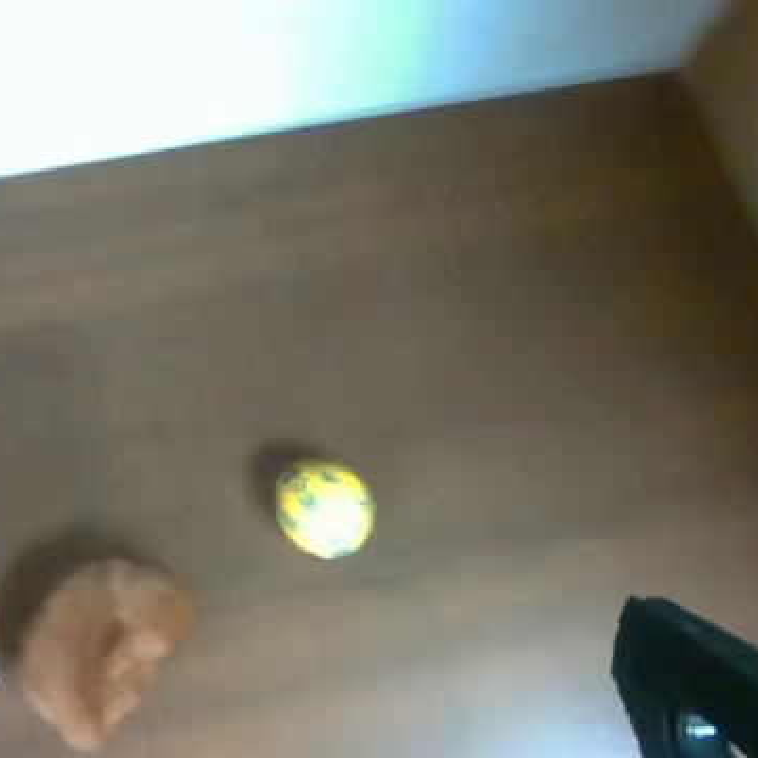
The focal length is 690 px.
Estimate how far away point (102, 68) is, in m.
0.53
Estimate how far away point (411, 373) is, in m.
0.57
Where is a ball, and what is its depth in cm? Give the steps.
Location: (325, 506)
Edge pixels: (276, 510), (373, 510)
Span in pixels = 373 - 276 = 97 px
Actual span ~ 6.8 cm
Depth = focal length * actual span / span in pixels = 690 * 6.8 / 97 = 48.4 cm
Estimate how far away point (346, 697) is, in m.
0.49
